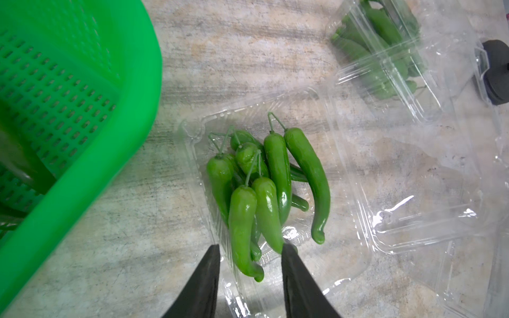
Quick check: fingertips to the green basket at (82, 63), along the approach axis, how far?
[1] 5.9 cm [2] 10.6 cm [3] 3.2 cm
[2]
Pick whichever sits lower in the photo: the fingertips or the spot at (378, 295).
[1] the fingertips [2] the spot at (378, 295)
[2]
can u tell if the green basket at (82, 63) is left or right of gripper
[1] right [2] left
[2]
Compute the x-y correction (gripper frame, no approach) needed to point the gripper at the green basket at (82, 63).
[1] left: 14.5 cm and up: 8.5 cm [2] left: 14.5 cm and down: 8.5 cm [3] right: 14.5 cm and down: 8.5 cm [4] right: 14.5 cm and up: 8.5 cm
[1]
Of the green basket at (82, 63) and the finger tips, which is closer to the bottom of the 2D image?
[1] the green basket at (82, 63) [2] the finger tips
[2]
